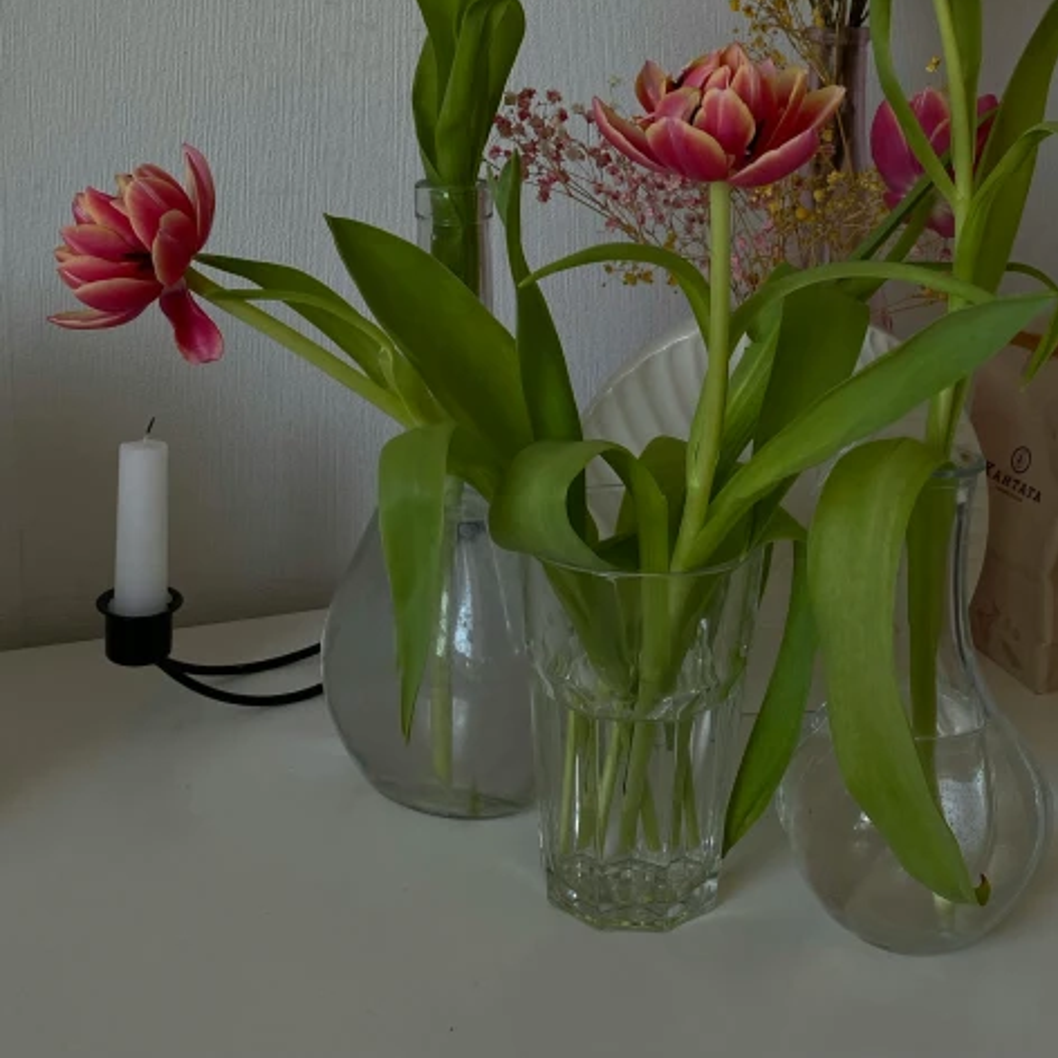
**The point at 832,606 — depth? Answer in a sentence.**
The z-distance from the camera to the point at 832,606 is 35.1 in.

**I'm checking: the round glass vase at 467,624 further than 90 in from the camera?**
no

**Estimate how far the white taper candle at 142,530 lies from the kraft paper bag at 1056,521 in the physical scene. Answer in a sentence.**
The white taper candle at 142,530 lies at a distance from the kraft paper bag at 1056,521 of about 15.2 in.

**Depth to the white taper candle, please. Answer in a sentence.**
As far as I can tell, the white taper candle is 42.4 in from the camera.

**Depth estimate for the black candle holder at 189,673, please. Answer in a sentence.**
From the viewpoint of this photo, the black candle holder at 189,673 is 44.5 in away.

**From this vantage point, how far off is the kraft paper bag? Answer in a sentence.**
The kraft paper bag has a depth from the camera of 44.9 in.

